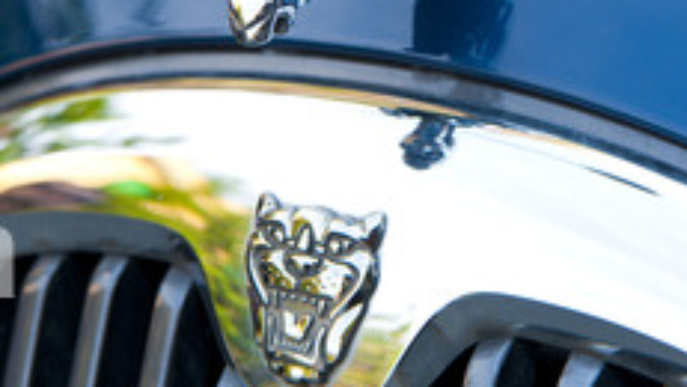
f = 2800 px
Q1. Estimate depth: the jaguar head badge seen at (310, 287).
1. 69.5 cm
2. 135.6 cm
3. 35.6 cm
A1. 1

Q2. Any idea how wide the jaguar head badge seen at (310, 287) is?
1. 2.4 cm
2. 4.4 cm
A2. 2

